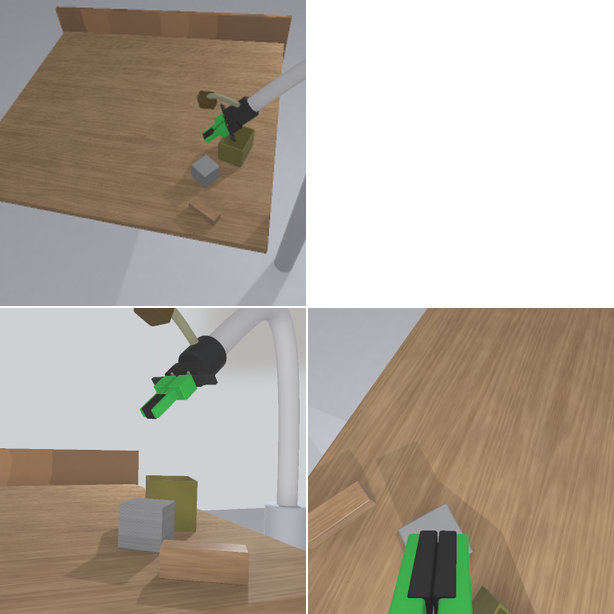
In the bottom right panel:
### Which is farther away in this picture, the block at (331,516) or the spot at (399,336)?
the spot at (399,336)

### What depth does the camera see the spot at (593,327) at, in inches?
approx. 18.7 in

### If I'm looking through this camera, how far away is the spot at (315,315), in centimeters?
approx. 153.1 cm

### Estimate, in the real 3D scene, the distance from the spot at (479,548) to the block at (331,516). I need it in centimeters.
approx. 19.3 cm

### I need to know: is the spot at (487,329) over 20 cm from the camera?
yes

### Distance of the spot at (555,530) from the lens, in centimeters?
approx. 31.3 cm

